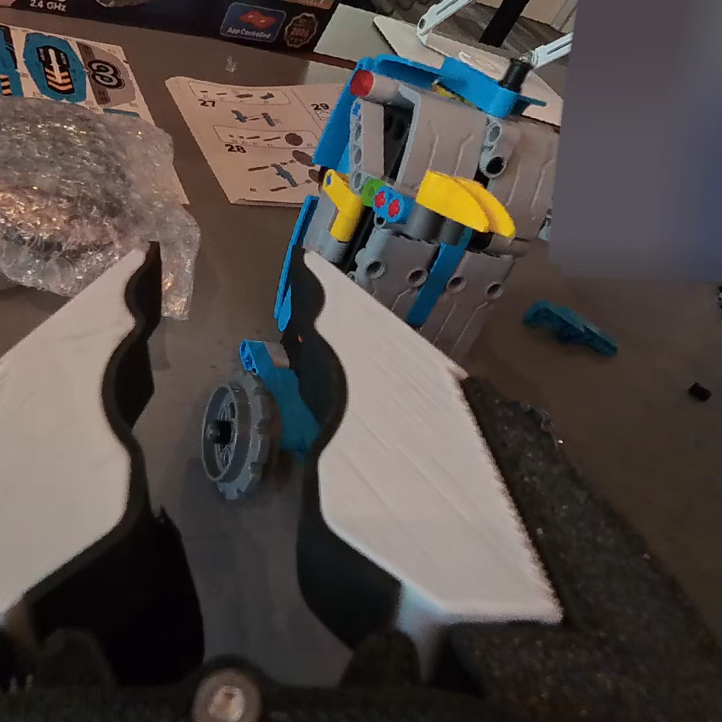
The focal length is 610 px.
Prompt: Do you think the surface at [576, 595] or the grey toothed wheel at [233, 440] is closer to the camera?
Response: The surface at [576, 595].

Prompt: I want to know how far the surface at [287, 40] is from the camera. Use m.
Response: 0.484 m.

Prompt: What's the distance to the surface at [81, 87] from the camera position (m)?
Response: 0.315 m.

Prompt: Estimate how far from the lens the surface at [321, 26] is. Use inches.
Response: 19.3 in.

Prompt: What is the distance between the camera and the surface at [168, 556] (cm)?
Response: 17.7 cm.

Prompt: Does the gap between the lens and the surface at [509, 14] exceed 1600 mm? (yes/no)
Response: Yes.

